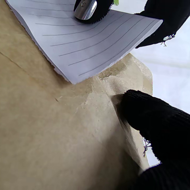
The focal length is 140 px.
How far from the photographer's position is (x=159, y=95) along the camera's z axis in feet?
1.836

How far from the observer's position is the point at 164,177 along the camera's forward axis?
46 mm

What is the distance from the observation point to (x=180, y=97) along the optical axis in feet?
1.878

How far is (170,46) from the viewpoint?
0.672 meters

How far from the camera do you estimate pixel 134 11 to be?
2.400 feet

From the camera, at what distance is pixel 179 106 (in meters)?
0.554

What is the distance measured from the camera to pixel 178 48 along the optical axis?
673mm

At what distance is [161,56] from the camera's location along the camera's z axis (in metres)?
0.643

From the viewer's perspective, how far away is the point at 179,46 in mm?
680
